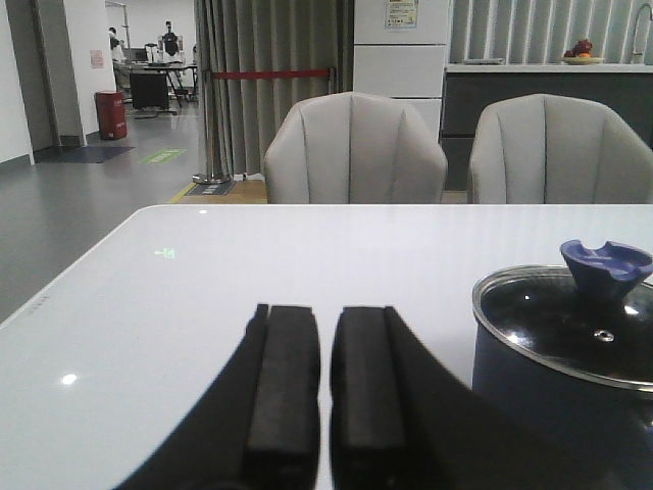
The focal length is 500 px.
pixel (371,445) depth: 78 mm
pixel (509,184) range from camera: 1340 mm
pixel (47,428) vs pixel (369,326) nearer: Pixel (369,326)
depth of pixel (478,153): 1281 mm
distance from camera to pixel (249,250): 720 mm
pixel (598,153) depth from viewpoint: 1314 mm
